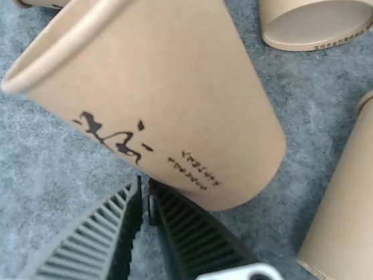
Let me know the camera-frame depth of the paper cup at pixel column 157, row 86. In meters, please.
0.075 m
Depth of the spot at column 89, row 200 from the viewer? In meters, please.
0.133 m
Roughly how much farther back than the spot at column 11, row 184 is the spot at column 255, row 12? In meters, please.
0.046 m
